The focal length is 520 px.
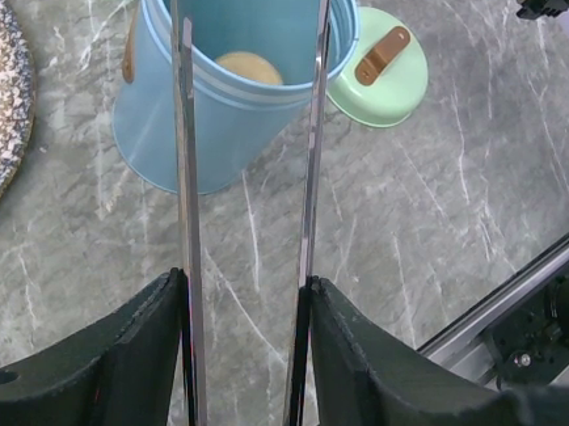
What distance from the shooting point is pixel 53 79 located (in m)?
0.349

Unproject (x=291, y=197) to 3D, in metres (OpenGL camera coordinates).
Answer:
(0.005, 0.012, -0.402)

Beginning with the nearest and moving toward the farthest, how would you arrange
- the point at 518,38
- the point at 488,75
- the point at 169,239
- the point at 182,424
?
the point at 182,424 < the point at 169,239 < the point at 488,75 < the point at 518,38

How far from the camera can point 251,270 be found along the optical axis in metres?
0.371

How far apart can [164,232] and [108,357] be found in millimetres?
274

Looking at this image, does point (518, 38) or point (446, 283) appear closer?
point (446, 283)

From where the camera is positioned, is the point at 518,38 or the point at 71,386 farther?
the point at 518,38

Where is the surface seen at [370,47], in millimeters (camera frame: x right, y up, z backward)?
(74, 142, -447)

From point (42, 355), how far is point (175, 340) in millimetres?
50

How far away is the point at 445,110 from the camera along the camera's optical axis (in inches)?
19.62

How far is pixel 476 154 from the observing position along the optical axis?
500 millimetres

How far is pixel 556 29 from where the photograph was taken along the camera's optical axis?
2.012 feet

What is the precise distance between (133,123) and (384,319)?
0.240 meters

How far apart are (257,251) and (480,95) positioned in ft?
0.990

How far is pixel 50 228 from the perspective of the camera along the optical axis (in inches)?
12.69

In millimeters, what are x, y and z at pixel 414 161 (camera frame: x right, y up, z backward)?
(116, 45, -465)

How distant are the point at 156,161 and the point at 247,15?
10.7 cm

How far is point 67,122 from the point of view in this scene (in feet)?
1.133

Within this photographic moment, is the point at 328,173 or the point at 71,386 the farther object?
the point at 328,173

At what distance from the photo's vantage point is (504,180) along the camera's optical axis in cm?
50.6

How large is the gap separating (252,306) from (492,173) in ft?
0.924

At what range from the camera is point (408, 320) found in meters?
0.416

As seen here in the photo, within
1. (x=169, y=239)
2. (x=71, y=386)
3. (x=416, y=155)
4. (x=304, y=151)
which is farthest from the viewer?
(x=416, y=155)
